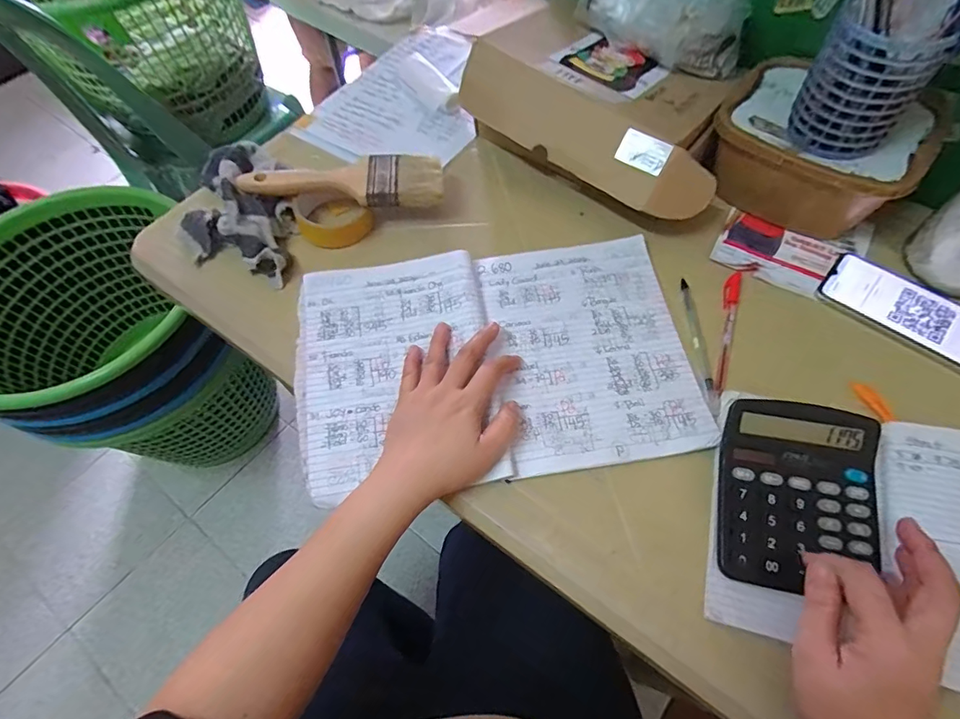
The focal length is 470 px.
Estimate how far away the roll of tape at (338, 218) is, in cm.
53.6
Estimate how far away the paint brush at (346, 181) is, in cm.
52.6
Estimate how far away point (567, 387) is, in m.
0.45
